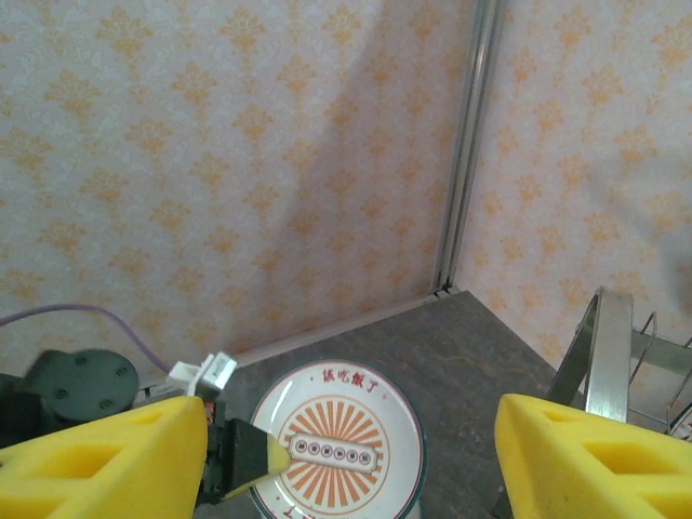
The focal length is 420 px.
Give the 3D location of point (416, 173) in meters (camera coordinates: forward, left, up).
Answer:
(0.802, -0.126, 0.156)

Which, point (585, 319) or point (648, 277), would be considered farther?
point (648, 277)

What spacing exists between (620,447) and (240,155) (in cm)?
62.8

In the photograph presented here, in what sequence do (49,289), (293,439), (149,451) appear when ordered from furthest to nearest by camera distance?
(49,289)
(293,439)
(149,451)

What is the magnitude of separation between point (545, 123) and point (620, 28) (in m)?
0.156

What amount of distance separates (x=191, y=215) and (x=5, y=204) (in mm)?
227

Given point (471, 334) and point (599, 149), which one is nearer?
point (599, 149)

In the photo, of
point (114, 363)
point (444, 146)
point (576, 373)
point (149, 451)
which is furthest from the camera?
point (444, 146)

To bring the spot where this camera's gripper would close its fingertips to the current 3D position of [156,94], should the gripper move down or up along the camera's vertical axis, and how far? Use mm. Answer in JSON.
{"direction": "up", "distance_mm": 243}

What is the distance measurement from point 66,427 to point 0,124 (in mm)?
416

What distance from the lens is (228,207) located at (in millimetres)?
669

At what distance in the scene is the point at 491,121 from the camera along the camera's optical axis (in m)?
0.754

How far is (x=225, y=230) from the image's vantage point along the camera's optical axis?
0.688 m

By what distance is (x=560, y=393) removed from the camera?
15.28 inches

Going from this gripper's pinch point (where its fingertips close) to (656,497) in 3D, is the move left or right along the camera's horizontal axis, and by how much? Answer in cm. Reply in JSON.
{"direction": "right", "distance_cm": 4.1}

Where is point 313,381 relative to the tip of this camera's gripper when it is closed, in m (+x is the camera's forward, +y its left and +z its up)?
(0.358, 0.040, -0.099)

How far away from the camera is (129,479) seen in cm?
6.2

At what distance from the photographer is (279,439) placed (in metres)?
0.412

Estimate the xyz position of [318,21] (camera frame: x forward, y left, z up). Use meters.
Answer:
(0.582, 0.044, 0.326)

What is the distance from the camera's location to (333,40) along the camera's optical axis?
1.985 feet

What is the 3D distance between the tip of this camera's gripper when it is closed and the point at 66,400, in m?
0.255

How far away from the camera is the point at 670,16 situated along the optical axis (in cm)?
47.6

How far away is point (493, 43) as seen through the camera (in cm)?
69.1

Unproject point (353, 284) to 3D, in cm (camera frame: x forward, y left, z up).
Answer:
(88.4, -0.5, -6.0)

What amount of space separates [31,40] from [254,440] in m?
0.489

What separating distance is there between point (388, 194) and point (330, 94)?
0.744ft

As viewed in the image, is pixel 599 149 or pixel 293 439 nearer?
pixel 293 439
